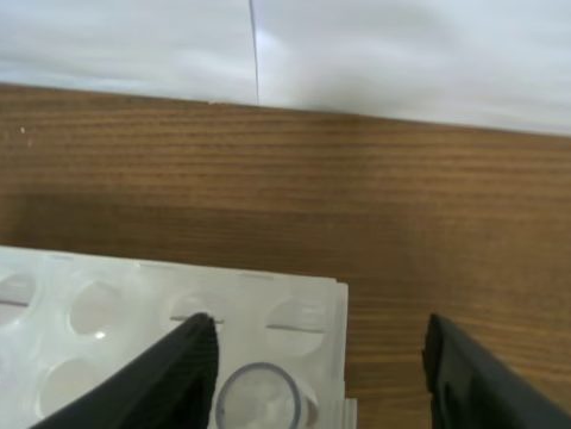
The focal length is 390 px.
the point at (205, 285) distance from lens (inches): 5
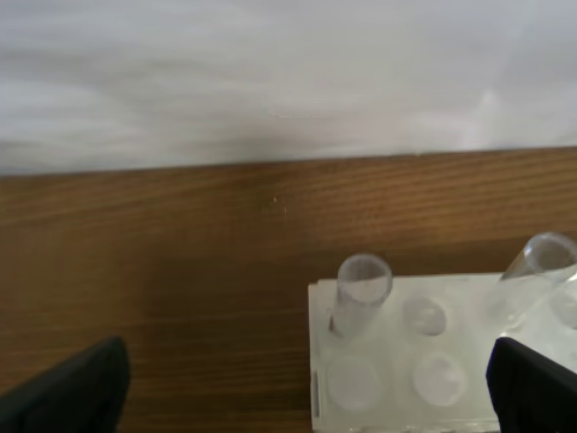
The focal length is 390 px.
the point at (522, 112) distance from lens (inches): 11
